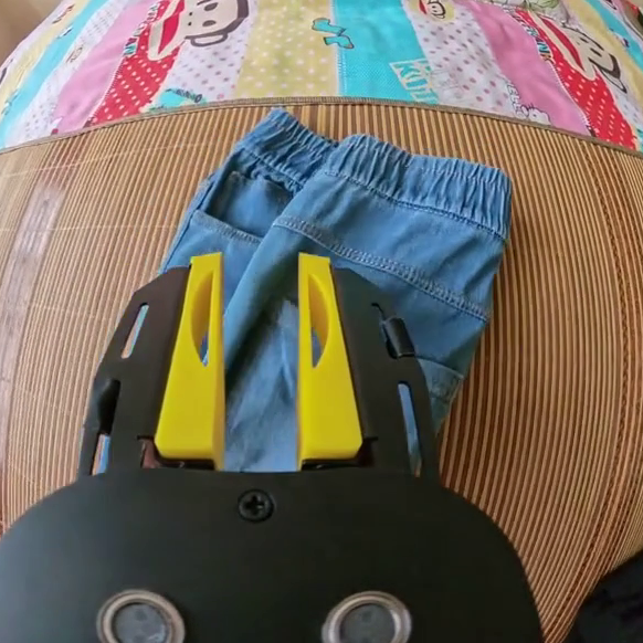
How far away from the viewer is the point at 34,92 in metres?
0.251

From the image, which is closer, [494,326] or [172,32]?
[494,326]

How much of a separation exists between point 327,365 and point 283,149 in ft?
0.594

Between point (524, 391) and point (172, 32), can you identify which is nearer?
point (524, 391)

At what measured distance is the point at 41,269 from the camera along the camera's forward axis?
0.203m

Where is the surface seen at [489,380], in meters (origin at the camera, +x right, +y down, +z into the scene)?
(0.107, 0.039, 0.184)

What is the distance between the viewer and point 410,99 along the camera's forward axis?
22.0cm

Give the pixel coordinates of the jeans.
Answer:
(388, 223)

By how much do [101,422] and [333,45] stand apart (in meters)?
0.353

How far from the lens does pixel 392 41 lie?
0.769ft

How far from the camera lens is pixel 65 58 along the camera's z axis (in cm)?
26.2

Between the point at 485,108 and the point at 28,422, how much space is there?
0.486m

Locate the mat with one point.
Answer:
(631, 301)

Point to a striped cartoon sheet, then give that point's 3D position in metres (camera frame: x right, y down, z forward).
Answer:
(299,24), at (-0.006, -0.323, 0.242)

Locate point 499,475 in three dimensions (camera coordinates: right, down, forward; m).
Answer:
(0.117, 0.101, 0.175)

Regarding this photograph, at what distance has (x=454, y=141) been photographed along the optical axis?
0.212 m

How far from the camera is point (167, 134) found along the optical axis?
0.722ft

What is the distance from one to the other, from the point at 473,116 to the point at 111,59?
1.483 feet

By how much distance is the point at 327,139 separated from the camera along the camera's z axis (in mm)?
203
